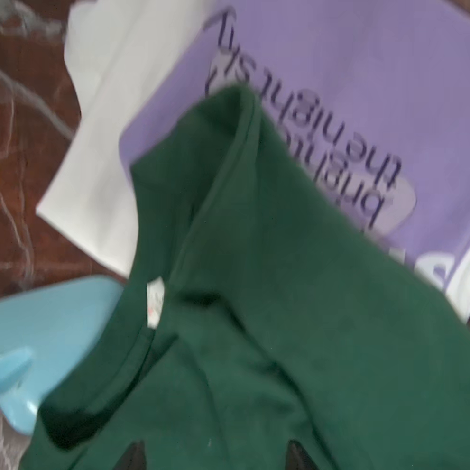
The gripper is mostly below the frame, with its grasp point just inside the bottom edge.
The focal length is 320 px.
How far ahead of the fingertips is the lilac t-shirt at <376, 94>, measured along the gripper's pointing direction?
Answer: Looking down the gripper's axis, the fingertips are behind the lilac t-shirt at <376, 94> by 14.5 cm.
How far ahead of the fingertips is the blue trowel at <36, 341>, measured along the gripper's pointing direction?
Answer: Looking down the gripper's axis, the fingertips are behind the blue trowel at <36, 341> by 8.4 cm.
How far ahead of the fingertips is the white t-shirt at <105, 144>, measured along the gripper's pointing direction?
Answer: Looking down the gripper's axis, the fingertips are behind the white t-shirt at <105, 144> by 12.5 cm.
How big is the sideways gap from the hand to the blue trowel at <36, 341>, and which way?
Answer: The lateral shift required before the jaws line up with the blue trowel at <36, 341> is 9.7 cm to the left.
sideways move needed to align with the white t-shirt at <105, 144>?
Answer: For the fingers to line up with the white t-shirt at <105, 144>, the hand should shift 5.7 cm to the left.
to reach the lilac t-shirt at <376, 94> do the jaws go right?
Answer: Yes.
